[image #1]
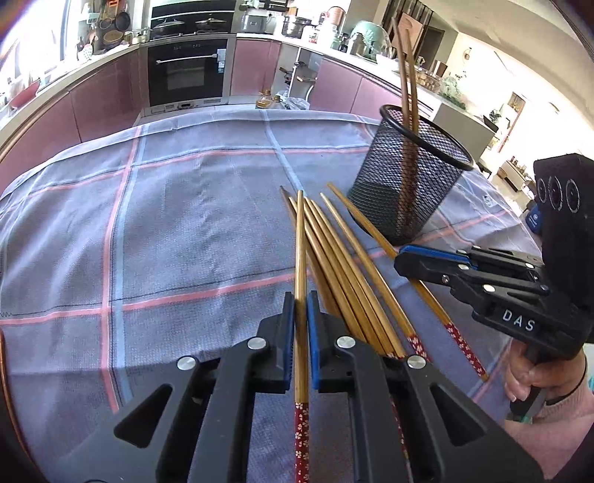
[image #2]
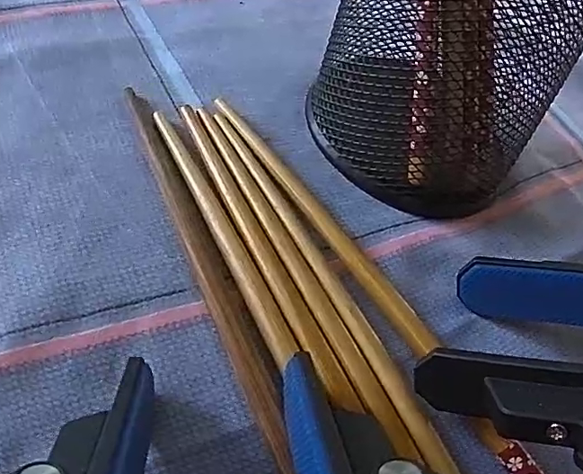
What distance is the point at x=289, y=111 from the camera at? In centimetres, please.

About 19.3 centimeters

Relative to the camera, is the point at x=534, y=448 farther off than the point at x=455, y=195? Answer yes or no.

No

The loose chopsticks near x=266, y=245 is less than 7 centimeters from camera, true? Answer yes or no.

No

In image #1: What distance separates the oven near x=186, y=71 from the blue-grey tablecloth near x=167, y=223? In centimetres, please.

About 218.3 centimeters

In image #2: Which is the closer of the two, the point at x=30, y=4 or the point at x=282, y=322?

The point at x=282, y=322

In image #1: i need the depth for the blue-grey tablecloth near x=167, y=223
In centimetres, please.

About 14.9 centimeters

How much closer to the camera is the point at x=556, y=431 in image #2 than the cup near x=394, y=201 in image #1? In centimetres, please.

6.1 centimeters

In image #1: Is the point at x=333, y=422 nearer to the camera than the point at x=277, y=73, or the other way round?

The point at x=333, y=422

